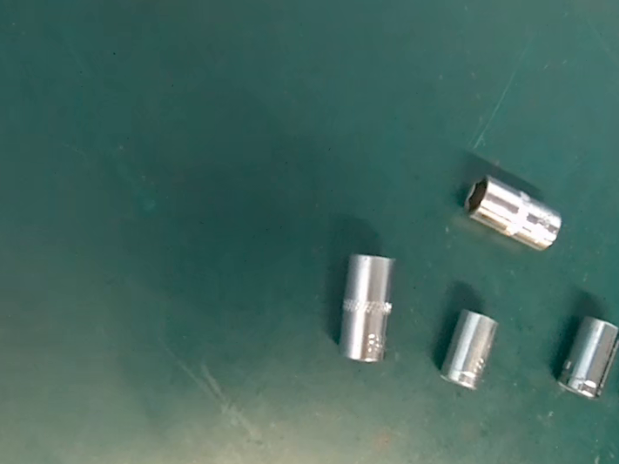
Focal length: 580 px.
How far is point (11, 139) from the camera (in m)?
0.131
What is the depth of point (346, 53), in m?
0.151
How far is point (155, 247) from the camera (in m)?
0.142
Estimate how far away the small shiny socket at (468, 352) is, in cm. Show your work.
Real size ~ 1.9 cm
Edges: (458, 385), (481, 314)
Apparent size = sqrt((481 - 458)**2 + (385 - 314)**2) = 75 px
Distance from the camera = focal length * real size / apparent size = 580 * 1.9 / 75 = 14.7 cm
